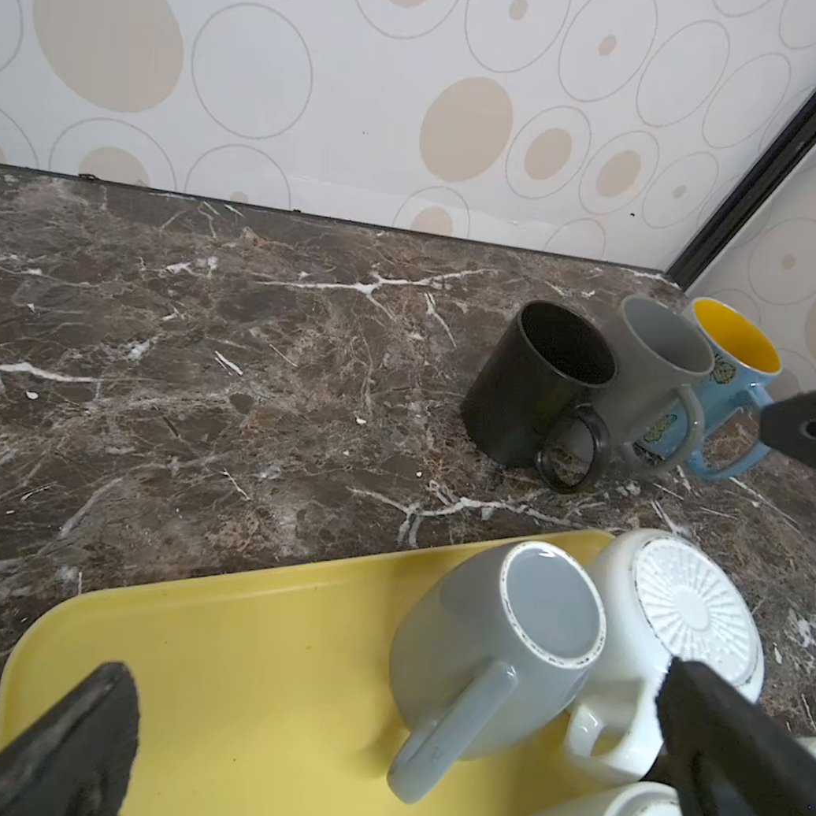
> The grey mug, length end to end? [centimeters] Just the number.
11.8
